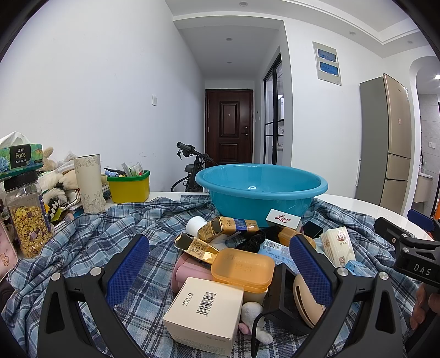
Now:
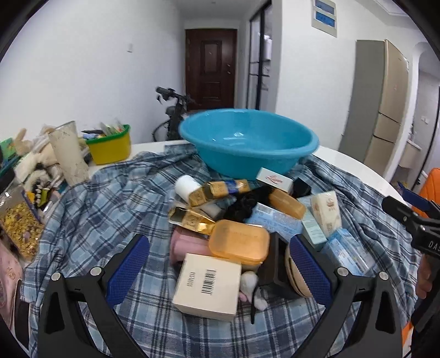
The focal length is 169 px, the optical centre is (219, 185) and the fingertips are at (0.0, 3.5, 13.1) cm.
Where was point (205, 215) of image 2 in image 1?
[212, 246]
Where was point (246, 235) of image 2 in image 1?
[251, 262]
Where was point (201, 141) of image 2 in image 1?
[214, 185]
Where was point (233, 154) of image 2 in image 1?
[243, 196]
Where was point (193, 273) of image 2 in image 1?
[191, 293]
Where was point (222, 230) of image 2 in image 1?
[226, 256]
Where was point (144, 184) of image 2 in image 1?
[157, 224]
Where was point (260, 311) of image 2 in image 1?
[264, 345]
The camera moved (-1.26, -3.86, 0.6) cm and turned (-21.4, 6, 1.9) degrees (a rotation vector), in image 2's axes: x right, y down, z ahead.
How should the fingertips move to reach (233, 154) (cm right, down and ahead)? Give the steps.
Match in image 1: (243, 196)
Lens distortion: small
With the camera's turn undone = (243, 196) rotated by (21.4, -6, -1.9) degrees = (225, 131)
Parallax in y = 131 - 154 = -23 px
Pixels from centre = 131 - 185 = -54 px
Depth = (focal length × move down - pixels from centre × move ahead) / parallax = (169 × (-3.86) - (-54) × 0.6) / (-23) = (-652.34 - (-32.4)) / (-23) = -619.94 / (-23) = 27.0 cm
Right of the camera ≈ 2.1 cm
Down from the camera ≈ -5.1 cm
Offset = (right, down, depth) - fingertips = (2.1, -5.1, 27.0) - (0.0, 3.5, 13.1) = (2.1, -8.6, 13.9) cm
If I closed now, would that point be between the fingertips? no
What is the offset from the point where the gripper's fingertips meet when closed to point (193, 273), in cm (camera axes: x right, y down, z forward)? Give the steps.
Match in image 1: (191, 293)
Lens distortion: too large to triangulate
Estimated depth ≈ 14.7 cm
Right of the camera ≈ -2.6 cm
Down from the camera ≈ 8.4 cm
Offset = (right, down, depth) - fingertips = (-2.6, 8.4, 14.7) - (0.0, 3.5, 13.1) = (-2.6, 4.9, 1.6) cm
If I closed now, would that point be between the fingertips? no
